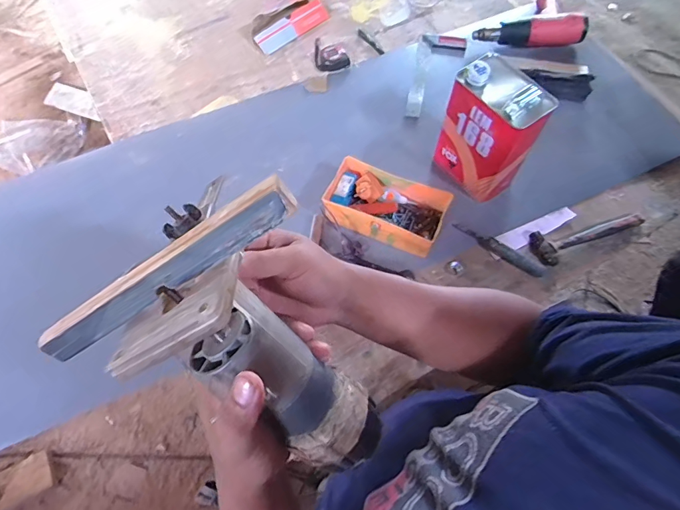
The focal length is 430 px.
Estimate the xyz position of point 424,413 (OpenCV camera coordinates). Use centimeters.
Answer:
(9.0, 16.8, 45.2)

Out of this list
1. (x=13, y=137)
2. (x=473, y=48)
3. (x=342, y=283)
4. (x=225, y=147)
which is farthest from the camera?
(x=13, y=137)

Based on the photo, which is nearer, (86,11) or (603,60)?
(603,60)

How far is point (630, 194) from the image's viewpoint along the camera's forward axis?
37.27 inches

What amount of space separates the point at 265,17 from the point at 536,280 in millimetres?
978

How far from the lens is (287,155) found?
1.04 meters

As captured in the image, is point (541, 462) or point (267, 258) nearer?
point (541, 462)

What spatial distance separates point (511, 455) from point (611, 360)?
0.356 feet

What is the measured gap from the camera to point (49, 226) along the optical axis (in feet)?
3.63

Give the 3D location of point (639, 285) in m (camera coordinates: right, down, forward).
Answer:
(1.265, 0.131, 1.798)

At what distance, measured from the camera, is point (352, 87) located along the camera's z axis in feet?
3.64

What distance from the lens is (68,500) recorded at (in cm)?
142.0

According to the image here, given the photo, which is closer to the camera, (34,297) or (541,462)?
(541,462)

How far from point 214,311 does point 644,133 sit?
3.890 feet

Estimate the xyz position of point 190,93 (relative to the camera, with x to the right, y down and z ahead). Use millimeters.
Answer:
(-397, -429, 1129)

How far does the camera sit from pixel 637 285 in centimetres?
180.3

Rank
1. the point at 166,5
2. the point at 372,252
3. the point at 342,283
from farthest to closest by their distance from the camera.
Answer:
the point at 166,5
the point at 372,252
the point at 342,283

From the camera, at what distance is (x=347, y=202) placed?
903 mm

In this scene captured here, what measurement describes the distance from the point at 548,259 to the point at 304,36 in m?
0.87

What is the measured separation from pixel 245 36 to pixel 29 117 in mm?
1673

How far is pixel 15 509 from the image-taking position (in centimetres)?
140.6

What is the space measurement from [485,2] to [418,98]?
0.52 metres

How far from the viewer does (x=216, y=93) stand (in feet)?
3.63
